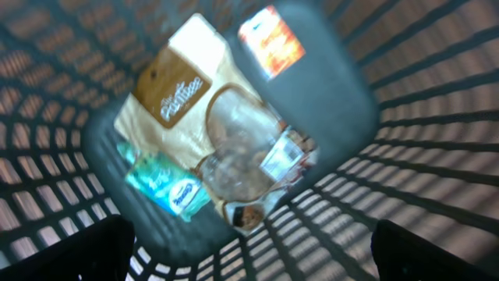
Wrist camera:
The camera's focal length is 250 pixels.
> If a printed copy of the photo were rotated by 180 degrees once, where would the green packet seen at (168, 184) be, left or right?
right
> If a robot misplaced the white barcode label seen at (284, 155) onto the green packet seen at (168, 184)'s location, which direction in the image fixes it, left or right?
right
